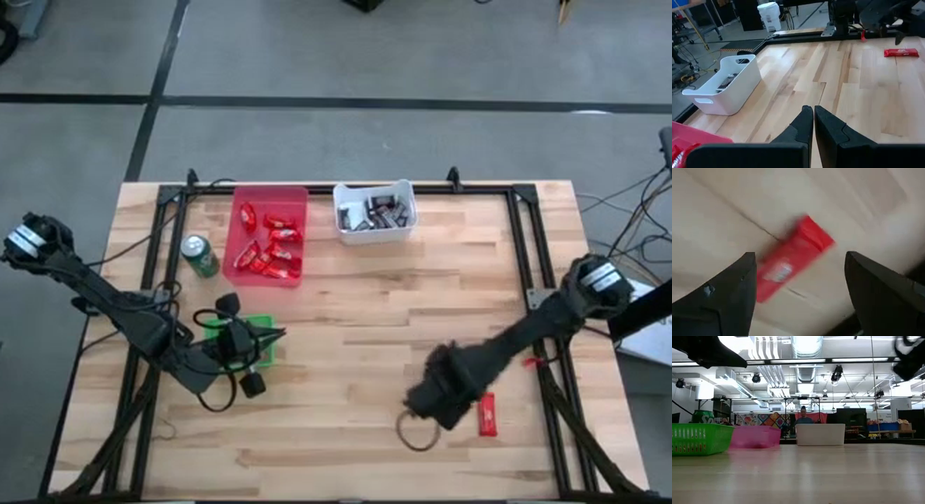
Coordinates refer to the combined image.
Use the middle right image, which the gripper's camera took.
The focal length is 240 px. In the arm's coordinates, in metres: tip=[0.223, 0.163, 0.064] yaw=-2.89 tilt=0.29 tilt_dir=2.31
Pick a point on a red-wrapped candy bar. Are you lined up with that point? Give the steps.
Red-wrapped candy bar: pixel (792, 259)
Going straight down, the gripper lands at: (785, 190)
Error right in the picture: about 0.004 m
Error up in the picture: about -0.053 m
Picture right, in the arm's axes = (cos(yaw), sin(yaw)) = (cos(-2.89), sin(-2.89)) = (-0.969, -0.249)
Picture up, in the arm's axes = (-sin(yaw), cos(yaw)) = (0.249, -0.969)
Move = error right * picture right + error up * picture up = 0.004 * (-0.969, -0.249) + (-0.053) * (0.249, -0.969) = (-0.017, 0.050) m
New position = tip + move = (0.223, 0.163) + (-0.017, 0.050) = (0.206, 0.213) m
Distance to move = sqrt((-0.017)^2 + 0.050^2) = 0.053 m
Lined up (within 0.02 m)? 0.053 >= 0.02, so no
